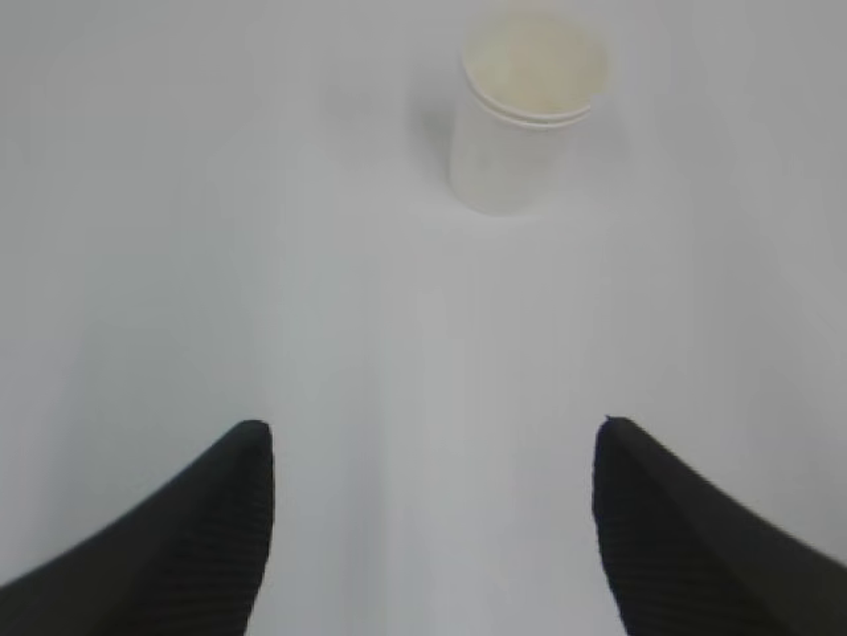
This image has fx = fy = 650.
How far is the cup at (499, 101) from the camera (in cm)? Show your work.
True size ~ 5.4 cm
Endpoints: (463, 81), (564, 137)
Size in the image = sqrt((564 - 463)**2 + (137 - 81)**2) = 115 px
Depth = focal length * true size / size in the image = 650 * 5.4 / 115 = 30.5 cm
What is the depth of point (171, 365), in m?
0.305
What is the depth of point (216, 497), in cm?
9.0
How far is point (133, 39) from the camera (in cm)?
40.0
